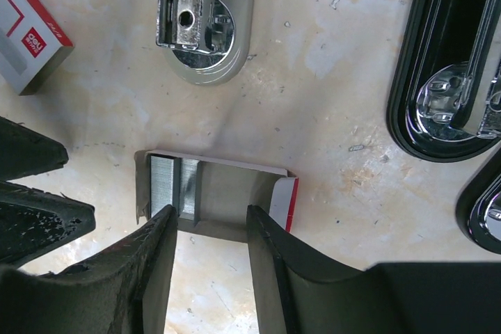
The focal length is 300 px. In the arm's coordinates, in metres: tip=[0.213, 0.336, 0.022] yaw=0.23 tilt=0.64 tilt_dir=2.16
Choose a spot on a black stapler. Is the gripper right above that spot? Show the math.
Black stapler: pixel (441, 77)
Spot straight below the gripper: (216, 206)
Offset right in the image ~ 0.086 m
Offset up in the image ~ 0.064 m
Image right, in the arm's axes = (cos(yaw), sin(yaw)) = (cos(0.23), sin(0.23)) = (0.974, 0.228)
Image up, in the arm's axes = (-sin(yaw), cos(yaw)) = (-0.228, 0.974)
Move = offset right * image right + offset up * image up = 0.086 * (0.974, 0.228) + 0.064 * (-0.228, 0.974) = (0.069, 0.082) m
Goal = tip + move = (0.213, 0.336) + (0.069, 0.082) = (0.282, 0.418) m
Distance to move = sqrt(0.069**2 + 0.082**2) = 0.107 m
Lined up (within 0.02 m)? 0.107 >= 0.02, so no
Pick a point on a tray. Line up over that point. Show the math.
Tray: pixel (225, 188)
Spot straight below the gripper: (216, 206)
Offset right in the image ~ 0.004 m
Offset up in the image ~ 0.010 m
Image right, in the arm's axes = (cos(yaw), sin(yaw)) = (cos(0.23), sin(0.23)) = (0.974, 0.228)
Image up, in the arm's axes = (-sin(yaw), cos(yaw)) = (-0.228, 0.974)
Move = offset right * image right + offset up * image up = 0.004 * (0.974, 0.228) + 0.010 * (-0.228, 0.974) = (0.002, 0.011) m
Goal = tip + move = (0.213, 0.336) + (0.002, 0.011) = (0.215, 0.347) m
Distance to move = sqrt(0.002**2 + 0.011**2) = 0.011 m
Lined up already (within 0.02 m)? 0.011 < 0.02, so yes
